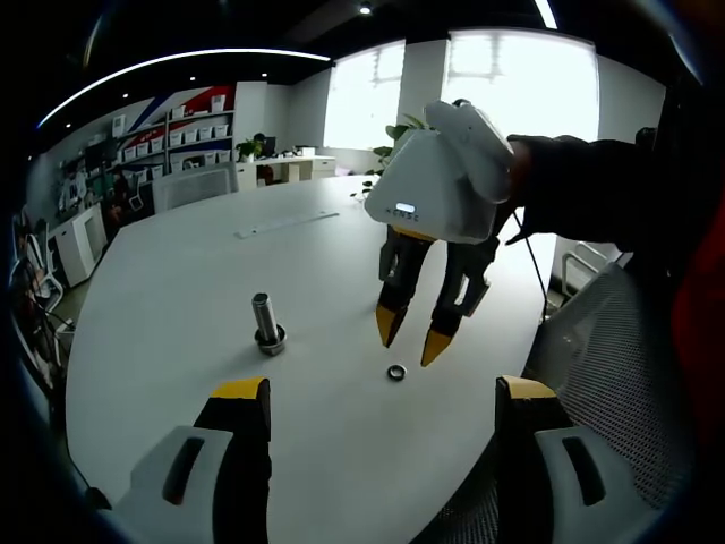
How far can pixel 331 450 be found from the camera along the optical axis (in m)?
0.15

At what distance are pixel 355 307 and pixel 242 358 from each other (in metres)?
0.16

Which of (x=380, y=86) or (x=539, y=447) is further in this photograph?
(x=380, y=86)

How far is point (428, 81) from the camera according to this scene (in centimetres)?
212.5

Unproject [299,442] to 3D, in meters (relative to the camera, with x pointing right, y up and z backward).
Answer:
(-0.062, -0.135, -0.156)

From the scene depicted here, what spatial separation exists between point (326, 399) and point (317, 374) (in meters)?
0.03

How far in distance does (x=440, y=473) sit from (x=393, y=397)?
87mm

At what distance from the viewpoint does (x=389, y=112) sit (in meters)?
2.78

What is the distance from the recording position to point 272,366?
22.0 cm

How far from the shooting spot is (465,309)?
0.572 ft

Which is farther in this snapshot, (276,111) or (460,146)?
(276,111)

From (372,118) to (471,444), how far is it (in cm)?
377.6

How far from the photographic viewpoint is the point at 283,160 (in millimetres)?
2478

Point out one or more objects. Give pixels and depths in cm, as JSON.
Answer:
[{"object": "bolt", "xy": [266, 323], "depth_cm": 21.6}, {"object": "washer", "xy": [395, 372], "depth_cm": 23.4}]

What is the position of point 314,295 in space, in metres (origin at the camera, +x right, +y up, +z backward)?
(-0.087, -0.025, -0.334)

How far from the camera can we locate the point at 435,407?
200 mm

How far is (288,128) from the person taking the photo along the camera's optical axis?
4328 millimetres

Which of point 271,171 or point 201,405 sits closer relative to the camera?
point 201,405
